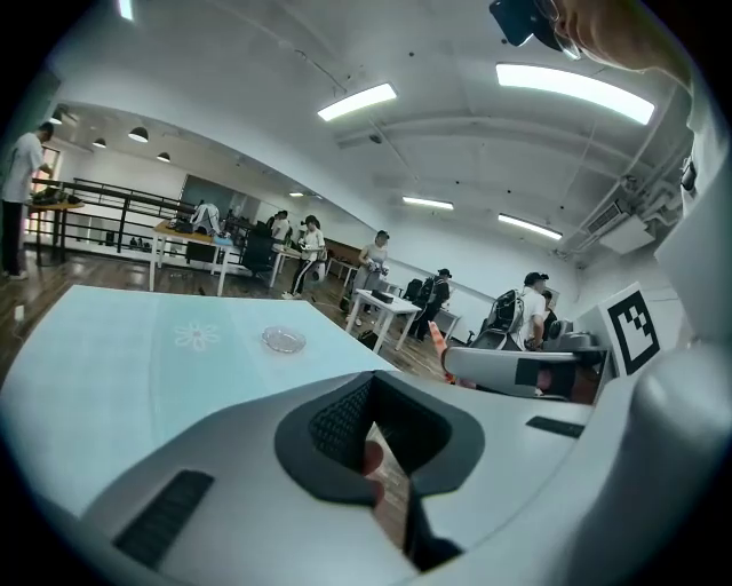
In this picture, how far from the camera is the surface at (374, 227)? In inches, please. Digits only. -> 202.8
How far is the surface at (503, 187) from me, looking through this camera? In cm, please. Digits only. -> 245.4
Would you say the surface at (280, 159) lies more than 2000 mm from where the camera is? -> yes
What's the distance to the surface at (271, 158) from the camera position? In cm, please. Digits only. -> 238.7
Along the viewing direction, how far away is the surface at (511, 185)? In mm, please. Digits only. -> 2304
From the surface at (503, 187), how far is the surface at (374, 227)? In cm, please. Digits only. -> 357.0
